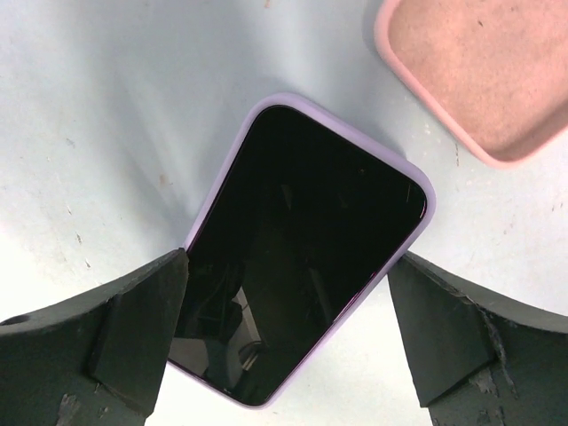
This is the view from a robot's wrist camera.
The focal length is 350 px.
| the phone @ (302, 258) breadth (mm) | 80 |
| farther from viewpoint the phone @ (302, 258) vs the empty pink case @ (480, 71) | phone |
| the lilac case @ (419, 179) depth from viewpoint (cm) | 12.6 |
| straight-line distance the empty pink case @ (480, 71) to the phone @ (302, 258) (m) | 0.095 |
